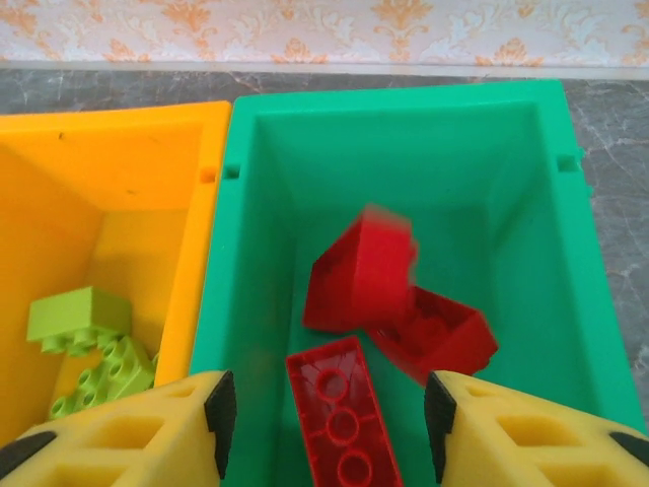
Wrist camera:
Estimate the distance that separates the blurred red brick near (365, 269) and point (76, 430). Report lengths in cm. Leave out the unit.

9.9

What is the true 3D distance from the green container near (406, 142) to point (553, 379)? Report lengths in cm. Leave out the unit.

9.8

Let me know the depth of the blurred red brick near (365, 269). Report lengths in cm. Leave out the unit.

14.4

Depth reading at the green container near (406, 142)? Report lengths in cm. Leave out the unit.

15.6

